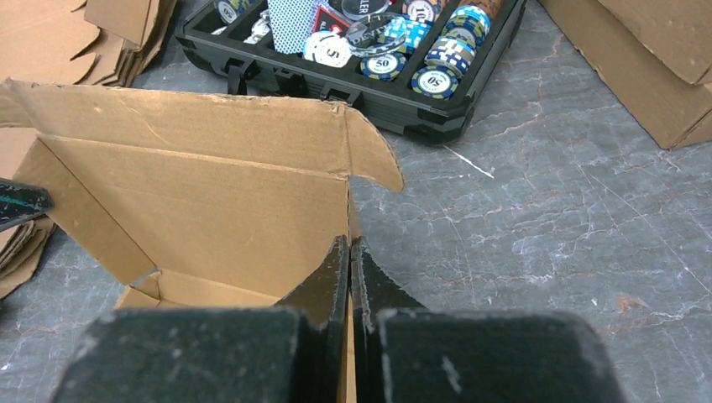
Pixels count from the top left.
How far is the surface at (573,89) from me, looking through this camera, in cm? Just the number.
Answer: 35.8
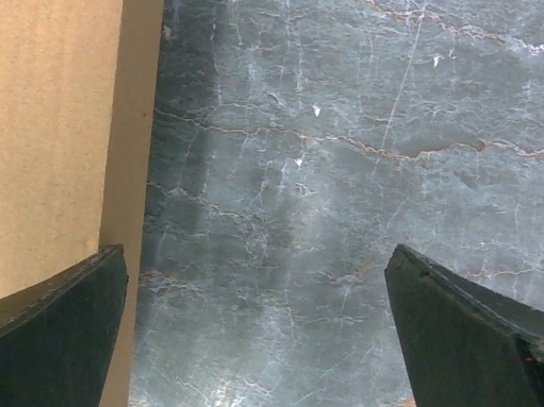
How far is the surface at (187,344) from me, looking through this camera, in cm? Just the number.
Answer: 20.7
